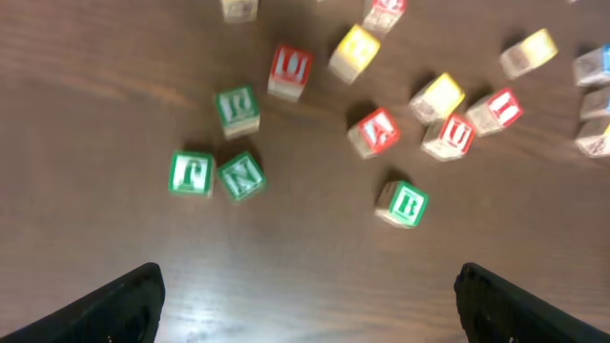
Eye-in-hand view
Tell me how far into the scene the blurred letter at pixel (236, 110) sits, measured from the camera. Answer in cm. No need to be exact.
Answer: about 24 cm
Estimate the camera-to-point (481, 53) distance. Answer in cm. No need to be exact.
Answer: about 33 cm
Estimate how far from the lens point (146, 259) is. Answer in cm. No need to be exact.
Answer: about 25 cm
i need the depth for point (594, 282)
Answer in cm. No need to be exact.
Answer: about 33 cm
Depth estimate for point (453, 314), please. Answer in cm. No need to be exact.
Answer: about 30 cm
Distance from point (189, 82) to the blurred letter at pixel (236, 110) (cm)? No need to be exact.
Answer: about 6 cm
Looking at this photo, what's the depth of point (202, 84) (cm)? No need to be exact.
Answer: about 27 cm
